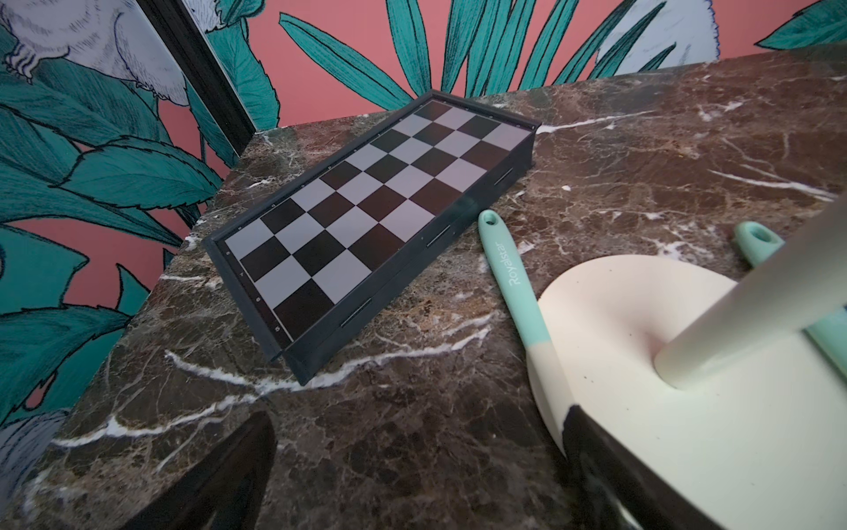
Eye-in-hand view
[request] Where does the folded chessboard case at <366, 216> sit relative to the end effector, in its frame, along all three axes (centimetres)? Use a full sentence.
[reply] Reaching the folded chessboard case means the fingers travel 3.5 cm left, 1.8 cm up and 13.6 cm forward.
[request] find the forward offset of the cream skimmer from the fingertips along the approach axis
I need it in centimetres. Use a full sentence.
[reply] The approach depth from the fingertips to the cream skimmer is about 10.2 cm.
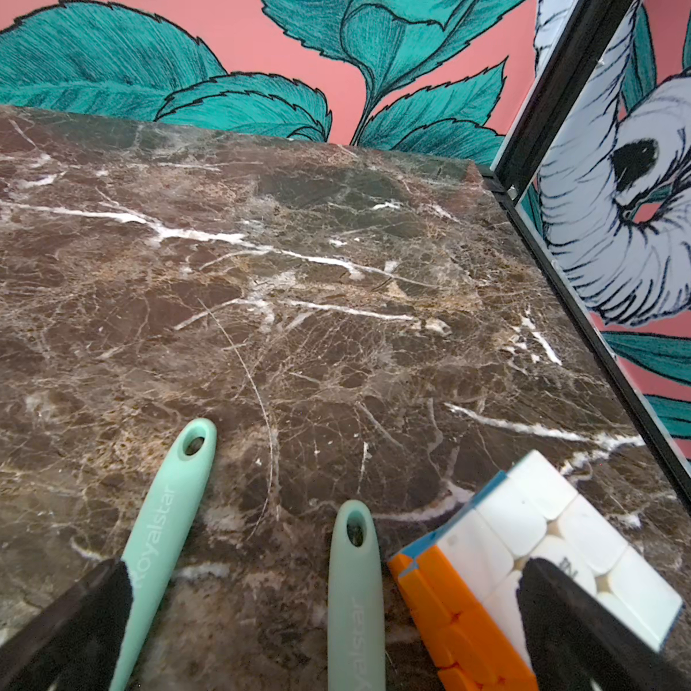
[request] Where does the green utensil handle sit relative to the end effector, in its frame, along all three axes (centimetres)? Use a full sentence.
[reply] Reaching the green utensil handle means the fingers travel 1.1 cm right, 5.1 cm down and 2.6 cm forward.
[request] find the forward offset of the puzzle cube from the fingertips along the approach axis
I need it in centimetres. Use a full sentence.
[reply] The approach depth from the fingertips to the puzzle cube is about 2.7 cm.
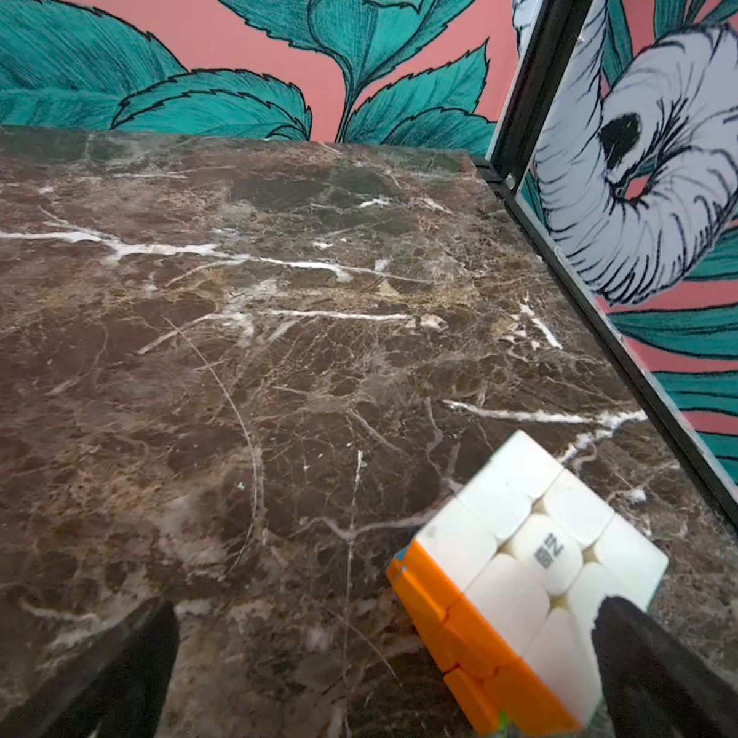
[request] find the forward offset of the puzzle cube at <531, 561> from the fingertips along the approach axis
I need it in centimetres. Use a full sentence.
[reply] The approach depth from the fingertips to the puzzle cube at <531, 561> is about 2.0 cm.
